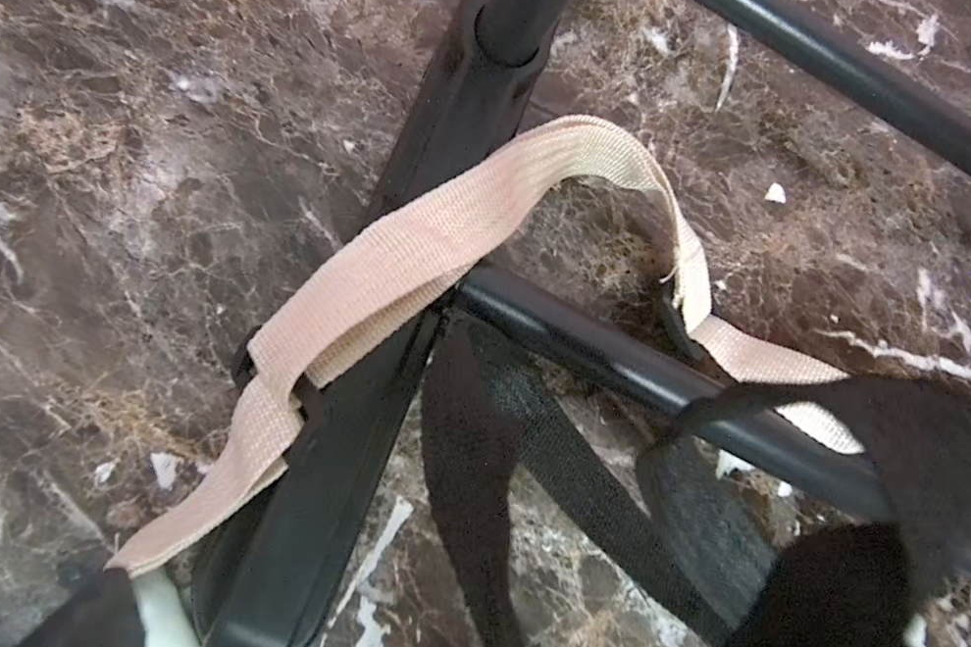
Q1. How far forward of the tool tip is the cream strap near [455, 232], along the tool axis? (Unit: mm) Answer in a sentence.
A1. Counting only the direction the gripper points, the cream strap near [455, 232] is ahead of the jaw tips by 121 millimeters.

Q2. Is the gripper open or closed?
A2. It's not clear from this photo whether the gripper is open or closed.

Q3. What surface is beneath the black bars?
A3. A brown marble-patterned surface

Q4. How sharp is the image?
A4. The image is somewhat soft, with fine detail smoothed in places.

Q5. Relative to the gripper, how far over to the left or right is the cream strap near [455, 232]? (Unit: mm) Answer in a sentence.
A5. The sideways correction needed to align the end effector with the cream strap near [455, 232] is 1 millimeter left.

